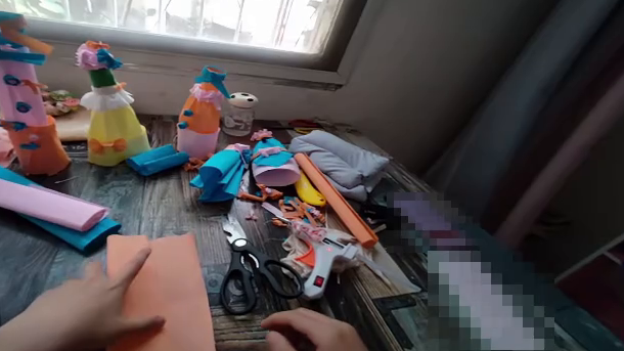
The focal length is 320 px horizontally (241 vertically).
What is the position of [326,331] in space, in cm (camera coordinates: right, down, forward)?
(0.9, 16.6, 28.2)

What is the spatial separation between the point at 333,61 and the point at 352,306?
2.337 ft

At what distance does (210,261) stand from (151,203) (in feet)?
0.522

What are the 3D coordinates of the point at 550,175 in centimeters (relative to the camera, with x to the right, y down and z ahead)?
(59.2, -0.9, 90.2)

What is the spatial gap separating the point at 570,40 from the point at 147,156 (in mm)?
923

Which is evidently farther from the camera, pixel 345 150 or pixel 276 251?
pixel 345 150

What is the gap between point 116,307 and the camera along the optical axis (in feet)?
0.887

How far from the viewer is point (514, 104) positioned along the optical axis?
857mm

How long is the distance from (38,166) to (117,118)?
15.6cm

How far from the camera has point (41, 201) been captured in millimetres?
374

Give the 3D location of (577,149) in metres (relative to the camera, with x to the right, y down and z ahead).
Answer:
(0.624, -0.092, 0.853)

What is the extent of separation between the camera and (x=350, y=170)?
0.626m

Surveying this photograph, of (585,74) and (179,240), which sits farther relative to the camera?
(585,74)

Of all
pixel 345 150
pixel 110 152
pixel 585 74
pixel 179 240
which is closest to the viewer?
pixel 179 240

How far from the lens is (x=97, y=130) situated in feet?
1.538

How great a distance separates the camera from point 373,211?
1.933ft

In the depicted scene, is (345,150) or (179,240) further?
(345,150)

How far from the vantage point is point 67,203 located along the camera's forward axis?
37.9 cm

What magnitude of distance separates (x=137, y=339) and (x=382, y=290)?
0.293m

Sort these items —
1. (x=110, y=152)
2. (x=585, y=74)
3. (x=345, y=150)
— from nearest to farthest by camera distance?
(x=110, y=152) < (x=345, y=150) < (x=585, y=74)

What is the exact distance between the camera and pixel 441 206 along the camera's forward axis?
68.0cm

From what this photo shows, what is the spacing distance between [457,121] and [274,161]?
0.812m

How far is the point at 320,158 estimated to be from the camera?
64.8cm
